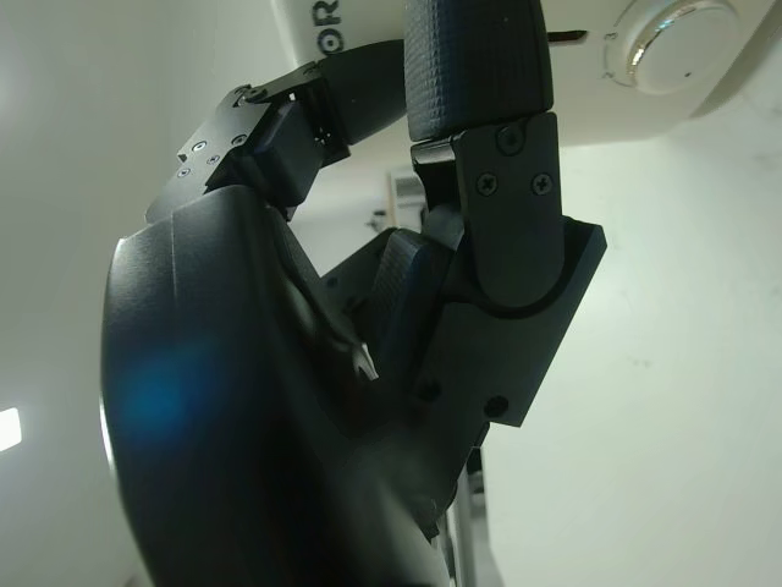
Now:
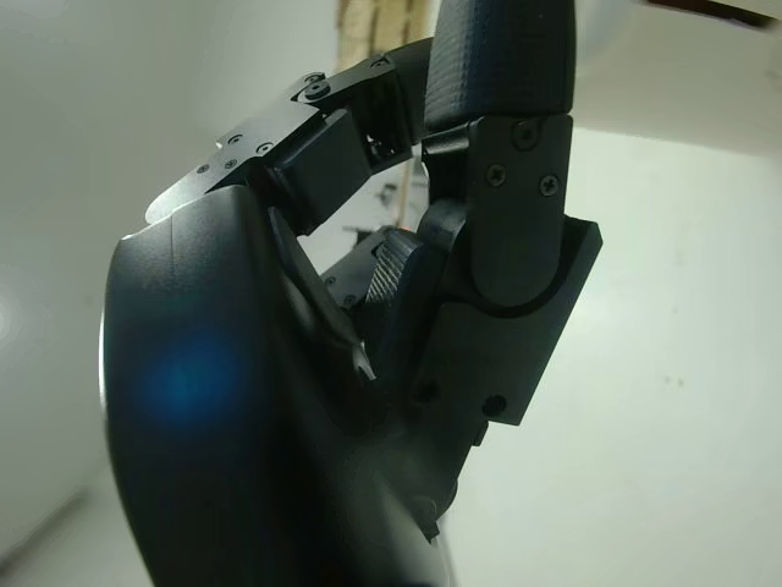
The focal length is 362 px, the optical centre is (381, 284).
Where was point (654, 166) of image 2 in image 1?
[576, 160]
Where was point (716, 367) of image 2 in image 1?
[670, 342]
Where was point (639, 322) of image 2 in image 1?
[600, 308]
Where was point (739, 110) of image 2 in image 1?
[600, 111]
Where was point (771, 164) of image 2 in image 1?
[666, 141]
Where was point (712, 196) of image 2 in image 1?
[627, 179]
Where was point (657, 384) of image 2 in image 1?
[628, 367]
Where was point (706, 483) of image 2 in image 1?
[691, 459]
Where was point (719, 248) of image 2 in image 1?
[644, 228]
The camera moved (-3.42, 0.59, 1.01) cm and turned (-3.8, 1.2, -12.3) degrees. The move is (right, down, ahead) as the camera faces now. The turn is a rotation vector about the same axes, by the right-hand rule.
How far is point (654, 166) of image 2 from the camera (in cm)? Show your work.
In image 1: (576, 160)
Lens distortion: small
With the camera's turn undone = (576, 160) rotated by (3.8, -1.2, 12.3) degrees = (595, 179)
Disparity in x = 595 - 654 = -59 px
Pixels from centre = 595 - 381 = 214 px
Depth = (focal length × move right - pixels from centre × move ahead) / disparity = (362 × (-3.42) - 214 × 1.01) / (-59) = (-1238.04 - 216.14) / (-59) = -1454.18 / (-59) = 24.6 cm
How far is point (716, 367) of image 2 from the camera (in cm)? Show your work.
In image 1: (670, 342)
Lens distortion: small
With the camera's turn undone = (670, 342) rotated by (3.8, -1.2, 12.3) degrees = (638, 375)
Disparity in x = 638 - 716 = -78 px
Pixels from centre = 638 - 381 = 257 px
Depth = (focal length × move right - pixels from centre × move ahead) / disparity = (362 × (-3.42) - 257 × 1.01) / (-78) = (-1238.04 - 259.57) / (-78) = -1497.61 / (-78) = 19.2 cm
